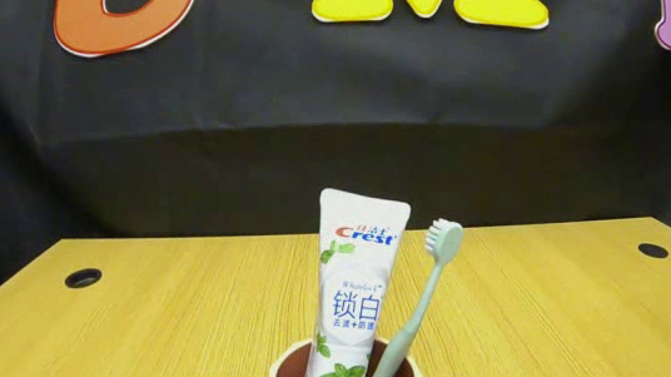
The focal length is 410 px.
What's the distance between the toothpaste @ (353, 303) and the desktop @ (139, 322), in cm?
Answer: Best guess: 28.5 centimetres.
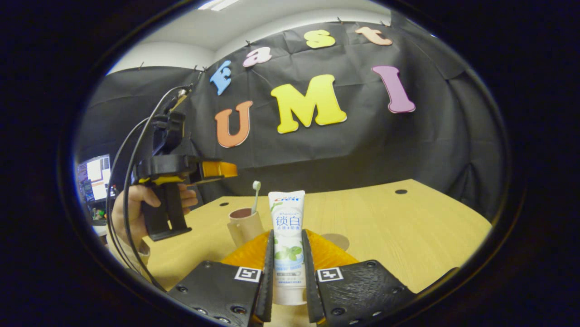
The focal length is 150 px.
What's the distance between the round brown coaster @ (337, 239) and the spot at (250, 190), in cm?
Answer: Best guess: 62.7 centimetres.
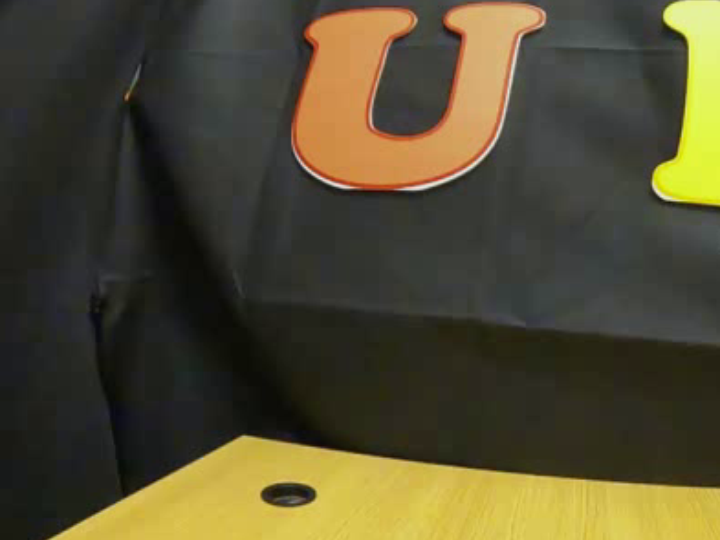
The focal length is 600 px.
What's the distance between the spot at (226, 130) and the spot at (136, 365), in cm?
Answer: Best guess: 35.1 centimetres.
